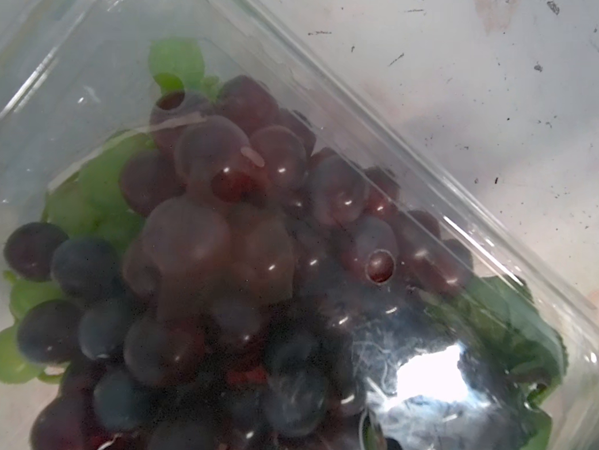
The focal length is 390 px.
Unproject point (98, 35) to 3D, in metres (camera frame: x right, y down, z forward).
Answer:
(-0.081, -0.073, 0.166)

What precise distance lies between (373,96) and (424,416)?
13.5 cm

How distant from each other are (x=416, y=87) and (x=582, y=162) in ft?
0.360

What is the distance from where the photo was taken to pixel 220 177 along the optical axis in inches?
4.23

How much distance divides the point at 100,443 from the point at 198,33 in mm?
147

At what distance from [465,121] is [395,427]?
0.148m

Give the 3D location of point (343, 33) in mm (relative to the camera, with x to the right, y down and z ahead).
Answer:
(22, -85, 183)

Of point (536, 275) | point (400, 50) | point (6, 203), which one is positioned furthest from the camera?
point (536, 275)

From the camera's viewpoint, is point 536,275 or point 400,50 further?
point 536,275

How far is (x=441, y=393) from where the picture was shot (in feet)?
0.366

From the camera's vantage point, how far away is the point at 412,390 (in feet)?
0.364

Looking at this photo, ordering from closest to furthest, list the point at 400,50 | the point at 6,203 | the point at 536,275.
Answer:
the point at 6,203 → the point at 400,50 → the point at 536,275

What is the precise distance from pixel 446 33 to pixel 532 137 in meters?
0.072

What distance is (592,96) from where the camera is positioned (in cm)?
20.9

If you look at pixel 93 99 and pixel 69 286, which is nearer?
pixel 69 286

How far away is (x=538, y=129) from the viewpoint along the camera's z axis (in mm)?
204

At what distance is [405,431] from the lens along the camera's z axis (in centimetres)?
11.0

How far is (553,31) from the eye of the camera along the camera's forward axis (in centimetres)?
20.2

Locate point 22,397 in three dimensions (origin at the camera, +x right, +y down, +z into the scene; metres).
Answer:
(-0.113, 0.066, 0.169)

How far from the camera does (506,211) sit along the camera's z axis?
203 mm

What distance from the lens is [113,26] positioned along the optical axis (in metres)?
0.167

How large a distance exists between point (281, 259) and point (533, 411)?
9.1cm

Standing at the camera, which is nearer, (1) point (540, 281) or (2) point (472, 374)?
(2) point (472, 374)
